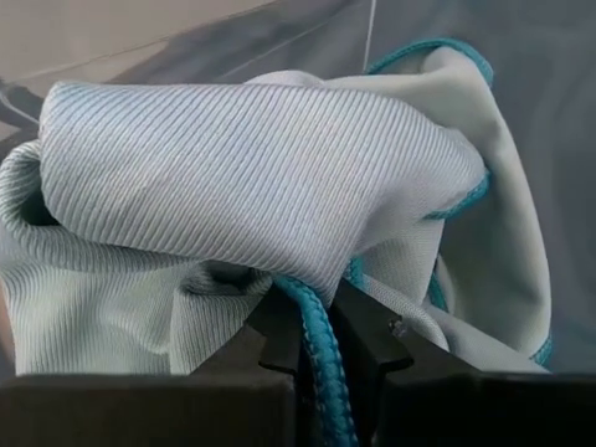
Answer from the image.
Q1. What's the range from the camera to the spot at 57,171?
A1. 3.0 in

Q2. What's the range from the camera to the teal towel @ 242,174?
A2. 3.3 in

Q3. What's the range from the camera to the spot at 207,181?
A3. 3.2 in

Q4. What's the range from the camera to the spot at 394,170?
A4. 3.8 in

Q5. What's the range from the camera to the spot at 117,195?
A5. 3.1 in

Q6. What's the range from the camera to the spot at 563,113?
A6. 8.9 in

